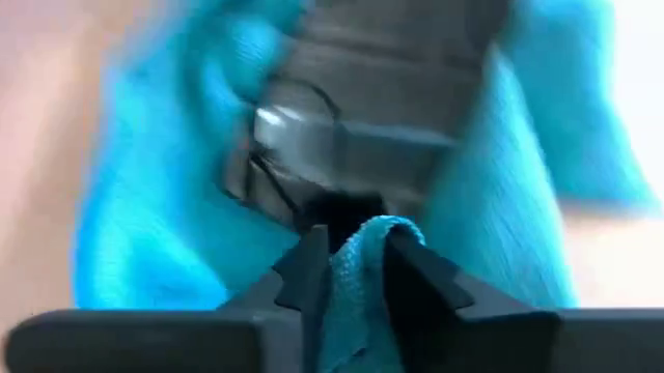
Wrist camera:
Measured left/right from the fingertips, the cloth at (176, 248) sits 6.8 centimetres left.
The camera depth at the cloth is 12.5 centimetres.
